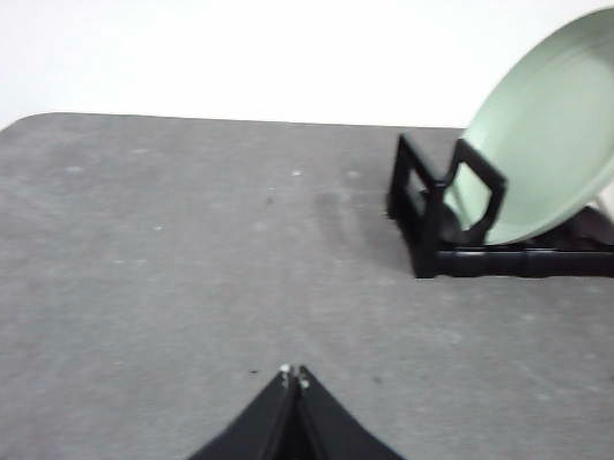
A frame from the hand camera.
Prompt: In screen terms, is the black plate rack at pixel <584, 245> up or down from the green plate at pixel <561, 124>?
Response: down

Prompt: Horizontally, is the gripper on the left of the green plate at pixel <561, 124>? (yes/no)
Response: yes

Prompt: If the robot moves its gripper to the left, does the gripper head away from the black plate rack at pixel <584, 245>? (yes/no)
Response: yes

